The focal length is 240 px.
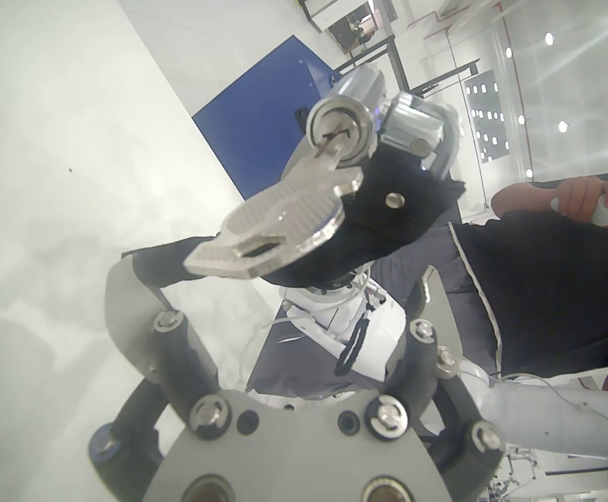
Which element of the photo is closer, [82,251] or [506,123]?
[82,251]

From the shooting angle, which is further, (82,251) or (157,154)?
(157,154)

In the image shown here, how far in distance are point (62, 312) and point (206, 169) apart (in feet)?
0.937

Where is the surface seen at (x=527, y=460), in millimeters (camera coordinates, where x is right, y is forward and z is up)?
(4465, 4192, -4161)

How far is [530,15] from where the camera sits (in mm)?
3932

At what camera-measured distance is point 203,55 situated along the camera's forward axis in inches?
62.33

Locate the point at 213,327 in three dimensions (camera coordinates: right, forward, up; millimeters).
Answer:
(-126, 329, -106)

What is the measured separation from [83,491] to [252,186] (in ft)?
1.988

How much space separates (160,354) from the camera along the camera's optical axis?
71 millimetres

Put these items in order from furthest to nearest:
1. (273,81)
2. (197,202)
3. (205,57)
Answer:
(205,57) > (273,81) > (197,202)

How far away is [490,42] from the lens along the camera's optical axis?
4.770 metres

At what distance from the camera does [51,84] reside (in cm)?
22.9

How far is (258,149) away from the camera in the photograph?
595 millimetres

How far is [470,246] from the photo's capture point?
599 millimetres

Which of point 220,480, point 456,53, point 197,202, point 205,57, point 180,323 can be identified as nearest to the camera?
point 220,480

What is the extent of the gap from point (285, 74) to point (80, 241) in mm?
510

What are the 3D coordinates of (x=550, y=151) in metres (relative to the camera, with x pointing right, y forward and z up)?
(5.149, 4.733, 2.088)

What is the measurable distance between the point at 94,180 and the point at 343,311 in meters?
0.300

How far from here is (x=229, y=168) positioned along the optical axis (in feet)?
2.088

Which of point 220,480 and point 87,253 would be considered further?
point 87,253

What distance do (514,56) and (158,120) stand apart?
741.0 centimetres

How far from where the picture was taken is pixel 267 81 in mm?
531

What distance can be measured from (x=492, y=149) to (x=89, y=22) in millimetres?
7008
